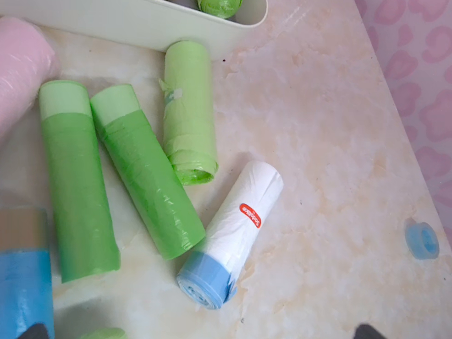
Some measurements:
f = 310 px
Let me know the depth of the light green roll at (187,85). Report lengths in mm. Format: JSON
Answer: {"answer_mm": 299}
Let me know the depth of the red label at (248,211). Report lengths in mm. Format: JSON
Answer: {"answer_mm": 290}
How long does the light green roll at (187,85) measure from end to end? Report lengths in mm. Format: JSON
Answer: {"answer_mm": 137}
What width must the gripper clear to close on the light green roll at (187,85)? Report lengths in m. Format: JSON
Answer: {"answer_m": 0.047}
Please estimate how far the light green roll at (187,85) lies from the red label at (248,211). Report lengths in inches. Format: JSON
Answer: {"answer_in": 5.0}
